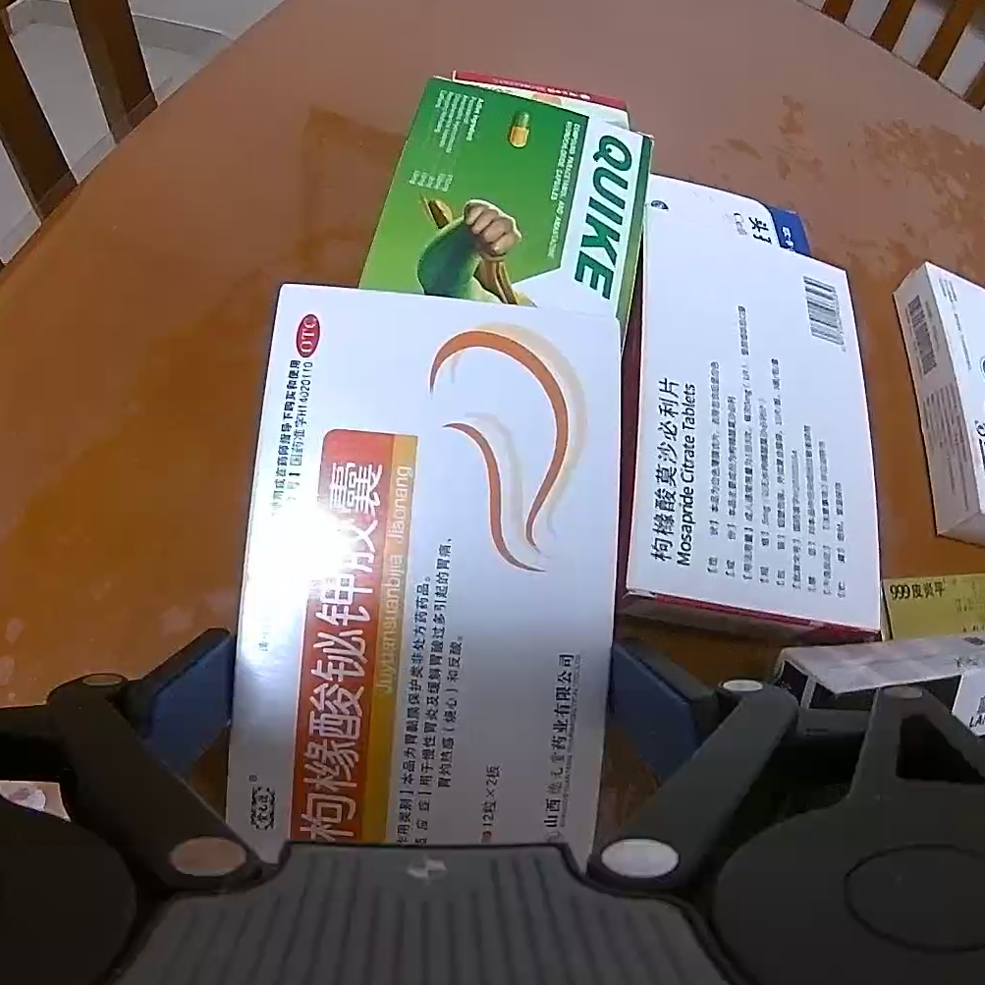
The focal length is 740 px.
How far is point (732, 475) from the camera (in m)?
0.175
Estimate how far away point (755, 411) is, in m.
0.182
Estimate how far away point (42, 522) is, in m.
0.192
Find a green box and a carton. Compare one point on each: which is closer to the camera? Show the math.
Green box: pixel (513, 197), depth ≈ 20.1 cm
Carton: pixel (426, 615), depth ≈ 13.6 cm
Depths: 13.6 < 20.1
Closer: carton
